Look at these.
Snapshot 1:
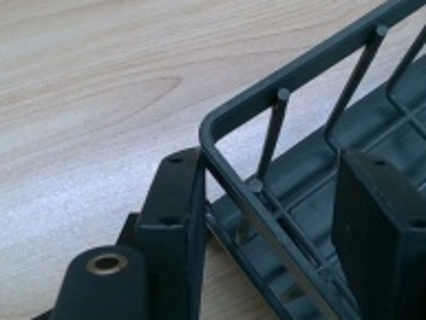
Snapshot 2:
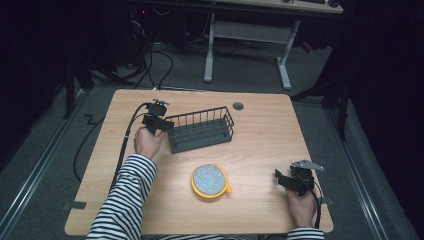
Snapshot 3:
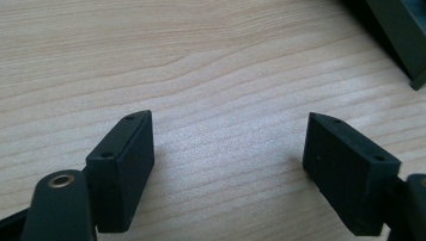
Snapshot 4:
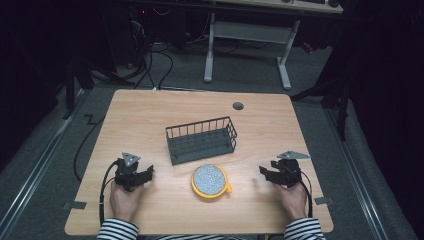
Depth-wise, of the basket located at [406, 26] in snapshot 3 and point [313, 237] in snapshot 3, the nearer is point [313, 237] in snapshot 3.
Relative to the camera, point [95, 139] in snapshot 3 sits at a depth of 0.112 meters.
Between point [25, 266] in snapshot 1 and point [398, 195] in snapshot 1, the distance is 0.147 meters.
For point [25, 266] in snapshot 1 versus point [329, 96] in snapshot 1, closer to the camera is point [25, 266] in snapshot 1.
